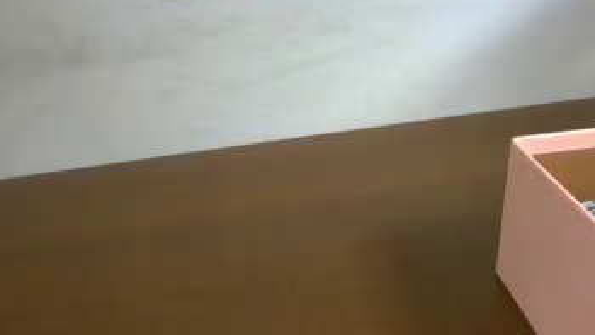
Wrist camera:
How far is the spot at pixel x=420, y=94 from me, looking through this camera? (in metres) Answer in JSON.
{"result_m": 0.636}
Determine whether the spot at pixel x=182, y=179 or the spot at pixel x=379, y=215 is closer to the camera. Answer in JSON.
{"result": "spot at pixel x=379, y=215"}
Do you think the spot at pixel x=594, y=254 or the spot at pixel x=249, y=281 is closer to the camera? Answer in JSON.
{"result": "spot at pixel x=594, y=254"}
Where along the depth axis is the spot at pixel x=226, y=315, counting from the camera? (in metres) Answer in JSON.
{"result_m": 0.372}
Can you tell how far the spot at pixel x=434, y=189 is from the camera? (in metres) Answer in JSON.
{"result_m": 0.503}
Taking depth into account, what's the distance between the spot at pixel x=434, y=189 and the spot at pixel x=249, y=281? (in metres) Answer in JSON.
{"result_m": 0.198}
